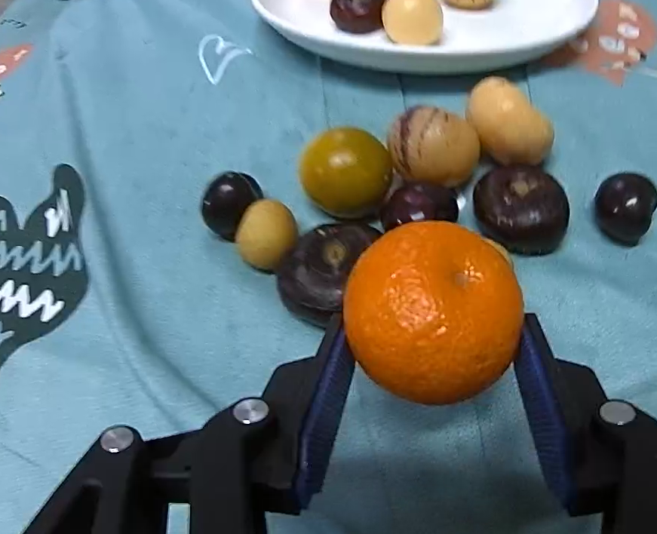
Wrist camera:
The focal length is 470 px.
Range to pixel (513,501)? Close to 0.130 m.
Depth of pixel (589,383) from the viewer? It's roughly 0.084 m from the lens.
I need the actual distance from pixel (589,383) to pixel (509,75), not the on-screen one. Approximately 0.211 m.
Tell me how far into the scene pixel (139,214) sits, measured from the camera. It's about 0.223 m away.
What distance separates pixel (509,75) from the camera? Close to 0.237 m.
